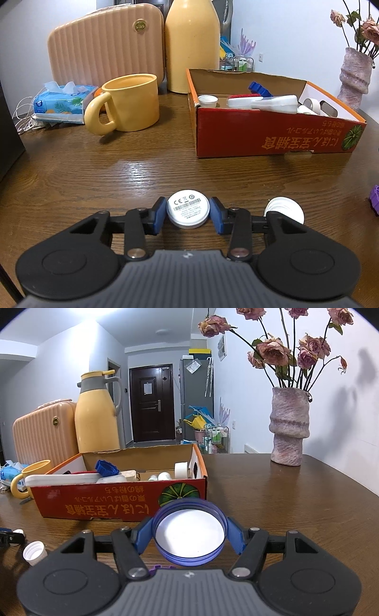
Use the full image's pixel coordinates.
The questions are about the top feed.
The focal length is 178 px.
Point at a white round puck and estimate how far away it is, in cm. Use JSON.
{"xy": [188, 209], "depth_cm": 15.2}
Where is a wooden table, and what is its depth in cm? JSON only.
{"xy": [118, 170], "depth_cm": 21.1}
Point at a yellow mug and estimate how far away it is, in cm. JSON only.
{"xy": [128, 106], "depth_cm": 25.1}
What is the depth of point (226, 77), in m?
0.368
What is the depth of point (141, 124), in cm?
28.0
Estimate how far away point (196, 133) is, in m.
0.203
